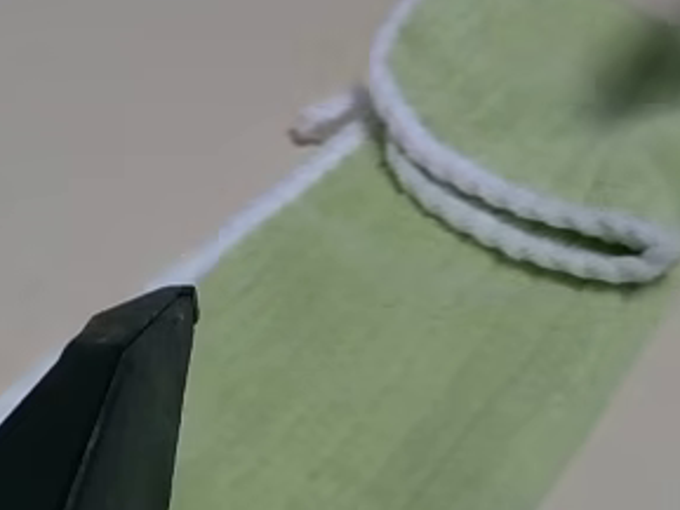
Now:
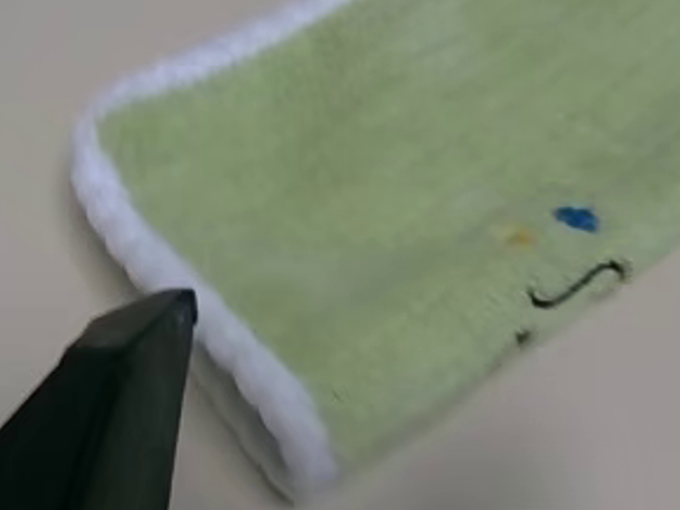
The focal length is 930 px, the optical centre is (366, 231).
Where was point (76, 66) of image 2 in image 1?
out of view
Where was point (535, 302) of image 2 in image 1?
out of view
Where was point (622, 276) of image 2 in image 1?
out of view
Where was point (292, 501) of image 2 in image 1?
out of view
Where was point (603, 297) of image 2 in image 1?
out of view
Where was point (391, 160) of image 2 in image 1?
out of view
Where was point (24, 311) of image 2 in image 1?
out of view
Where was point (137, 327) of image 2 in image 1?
on the gripper
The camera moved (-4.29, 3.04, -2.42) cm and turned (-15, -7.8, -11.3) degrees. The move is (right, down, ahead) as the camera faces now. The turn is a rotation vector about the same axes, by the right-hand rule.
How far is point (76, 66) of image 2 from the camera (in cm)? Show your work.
In image 1: out of view, so can't triangulate
Estimated depth ≈ 23.6 cm
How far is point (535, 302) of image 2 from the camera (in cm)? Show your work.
In image 1: out of view, so can't triangulate
Estimated depth ≈ 20.6 cm
